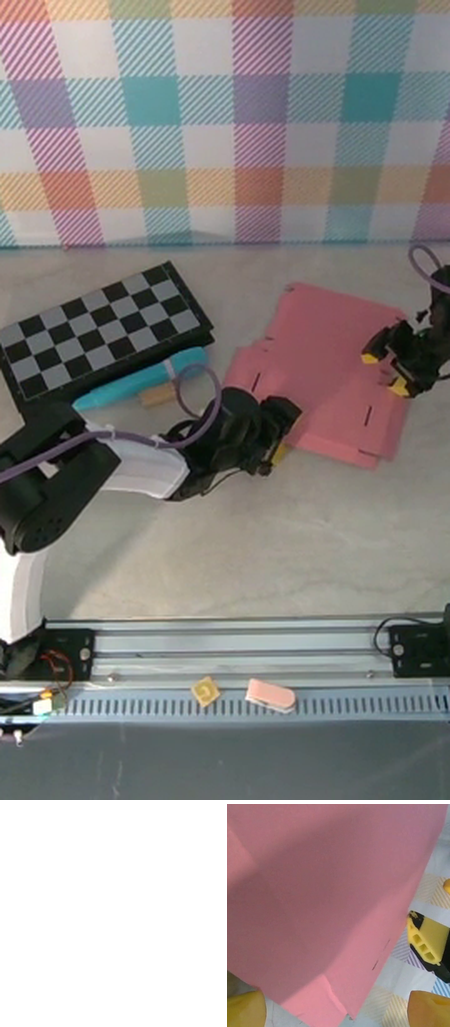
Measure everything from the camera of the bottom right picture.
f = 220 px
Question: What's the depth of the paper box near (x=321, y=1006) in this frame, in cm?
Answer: 16.1 centimetres

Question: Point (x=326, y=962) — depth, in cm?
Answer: 13.9 centimetres

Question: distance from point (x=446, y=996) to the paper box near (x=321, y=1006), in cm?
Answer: 49.6 centimetres

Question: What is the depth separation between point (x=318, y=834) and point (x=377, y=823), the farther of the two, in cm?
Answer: 4.0 centimetres

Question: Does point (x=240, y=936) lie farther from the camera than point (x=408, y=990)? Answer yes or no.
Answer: No

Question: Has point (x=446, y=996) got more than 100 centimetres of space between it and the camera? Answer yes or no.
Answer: No

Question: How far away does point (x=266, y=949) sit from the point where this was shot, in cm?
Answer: 8.9 centimetres

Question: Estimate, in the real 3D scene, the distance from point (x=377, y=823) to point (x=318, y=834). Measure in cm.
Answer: 5.5 centimetres

